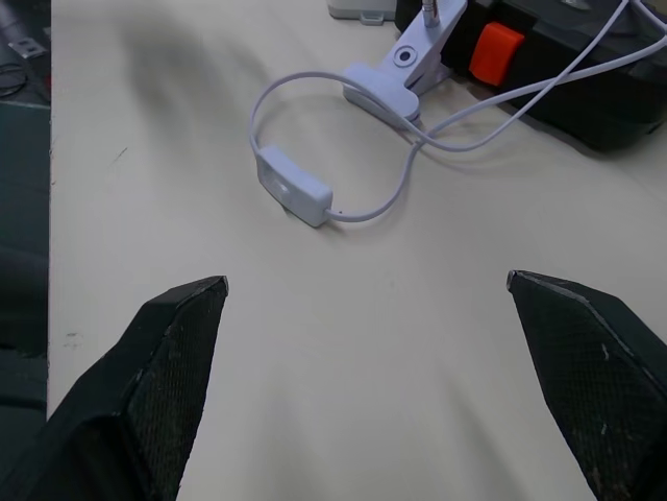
Question: Pick the nearer of the surface at <119, 149> and the surface at <85, 325>.
Answer: the surface at <85, 325>

Question: For this image, is the camera closer to the surface at <440, 126> or not, when compared with the surface at <620, 470>?
Answer: no

Question: How much distance separates the camera from the surface at <420, 388>?
Answer: 20.1 cm

Question: camera distance: the surface at <147, 200> less than the surface at <460, 27>?
Answer: yes

